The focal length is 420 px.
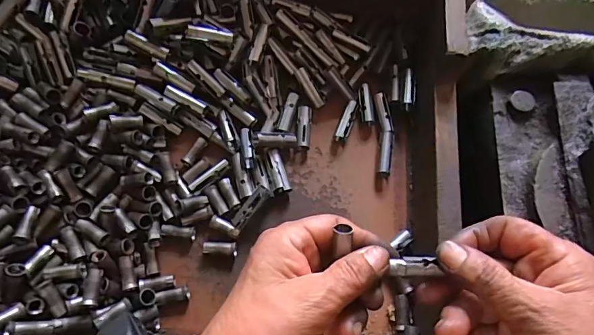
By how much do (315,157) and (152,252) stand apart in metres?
0.150

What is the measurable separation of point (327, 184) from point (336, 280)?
0.139 m

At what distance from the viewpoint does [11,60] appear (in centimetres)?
32.2

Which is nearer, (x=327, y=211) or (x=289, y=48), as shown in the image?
(x=327, y=211)

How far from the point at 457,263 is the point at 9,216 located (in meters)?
0.288

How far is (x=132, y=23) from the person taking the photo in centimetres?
33.8

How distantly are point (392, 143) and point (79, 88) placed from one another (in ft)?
0.846

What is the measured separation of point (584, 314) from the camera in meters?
0.197

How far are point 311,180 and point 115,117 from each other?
0.530 feet

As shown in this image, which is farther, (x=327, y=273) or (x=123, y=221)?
(x=123, y=221)

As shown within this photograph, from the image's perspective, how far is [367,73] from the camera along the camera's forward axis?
37.6 cm

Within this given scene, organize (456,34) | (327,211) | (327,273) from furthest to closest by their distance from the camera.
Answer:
(327,211)
(456,34)
(327,273)

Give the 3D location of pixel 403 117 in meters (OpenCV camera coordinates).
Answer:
(0.092, -0.043, 0.361)

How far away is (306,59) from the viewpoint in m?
0.362

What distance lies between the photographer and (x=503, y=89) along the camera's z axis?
34.5 centimetres

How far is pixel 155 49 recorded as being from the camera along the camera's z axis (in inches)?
13.52

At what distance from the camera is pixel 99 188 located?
12.54 inches

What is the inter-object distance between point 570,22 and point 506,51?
0.071 meters

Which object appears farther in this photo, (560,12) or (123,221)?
(560,12)

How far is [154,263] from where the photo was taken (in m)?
0.314

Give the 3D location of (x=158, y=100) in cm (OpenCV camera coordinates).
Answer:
(-11.2, -5.4, 33.7)

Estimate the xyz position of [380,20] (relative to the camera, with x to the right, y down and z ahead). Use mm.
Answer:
(78, -138, 391)

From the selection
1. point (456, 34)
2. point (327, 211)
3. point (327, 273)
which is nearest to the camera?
point (327, 273)
